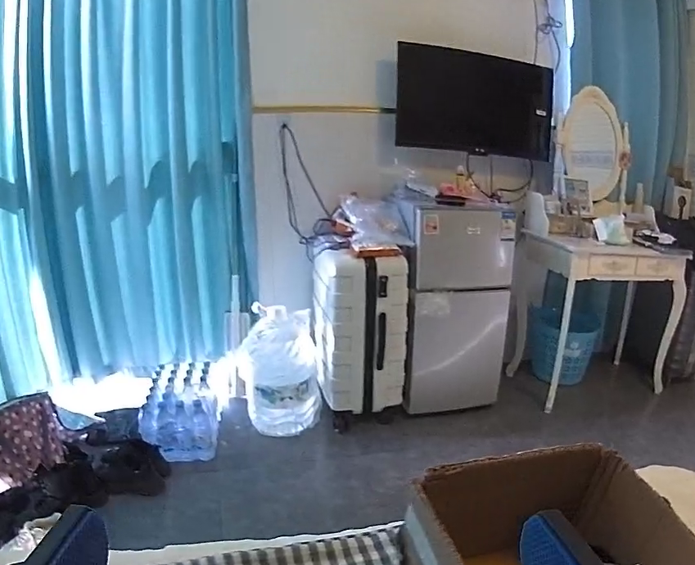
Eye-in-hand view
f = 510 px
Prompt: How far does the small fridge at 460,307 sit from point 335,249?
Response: approx. 0.49 m

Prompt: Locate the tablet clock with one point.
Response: I don't see the tablet clock anywhere in the frame.

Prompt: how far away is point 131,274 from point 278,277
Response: approx. 0.61 m

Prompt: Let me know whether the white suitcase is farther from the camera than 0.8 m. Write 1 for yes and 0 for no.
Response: 1

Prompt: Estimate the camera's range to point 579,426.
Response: approx. 1.83 m

